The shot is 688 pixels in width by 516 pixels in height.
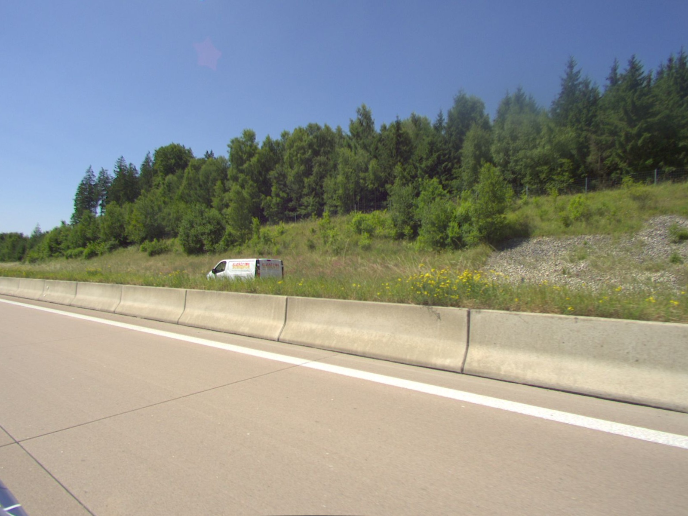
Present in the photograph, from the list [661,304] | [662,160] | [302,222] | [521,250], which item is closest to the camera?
[661,304]

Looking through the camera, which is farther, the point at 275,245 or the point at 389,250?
the point at 275,245

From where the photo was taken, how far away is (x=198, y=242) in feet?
192

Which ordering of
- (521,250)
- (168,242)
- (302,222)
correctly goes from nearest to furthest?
(521,250) < (302,222) < (168,242)

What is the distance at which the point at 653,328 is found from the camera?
184 inches

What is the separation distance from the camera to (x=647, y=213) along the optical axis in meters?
31.9

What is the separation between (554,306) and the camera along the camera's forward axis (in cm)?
549

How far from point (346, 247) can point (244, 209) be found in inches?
791

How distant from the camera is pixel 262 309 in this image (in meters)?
8.32

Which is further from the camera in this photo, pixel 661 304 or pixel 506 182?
pixel 506 182

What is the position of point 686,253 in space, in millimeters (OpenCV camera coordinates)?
(19886, -247, 26280)

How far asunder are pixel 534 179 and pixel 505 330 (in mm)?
42790

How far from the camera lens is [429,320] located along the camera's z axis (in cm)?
616

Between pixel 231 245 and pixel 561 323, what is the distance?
2099 inches

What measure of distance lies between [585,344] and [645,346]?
0.54 meters

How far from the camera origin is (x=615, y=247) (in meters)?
29.2

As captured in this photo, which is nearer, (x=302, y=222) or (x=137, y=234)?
(x=302, y=222)

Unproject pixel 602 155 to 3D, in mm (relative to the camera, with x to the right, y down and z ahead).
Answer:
(24224, -9340, 41958)

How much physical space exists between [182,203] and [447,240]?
54085mm

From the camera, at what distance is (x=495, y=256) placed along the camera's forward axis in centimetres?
3311

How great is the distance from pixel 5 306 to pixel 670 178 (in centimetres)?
5043

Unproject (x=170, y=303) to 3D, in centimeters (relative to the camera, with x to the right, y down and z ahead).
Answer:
(-438, 111, 1056)

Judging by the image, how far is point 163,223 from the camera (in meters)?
76.0
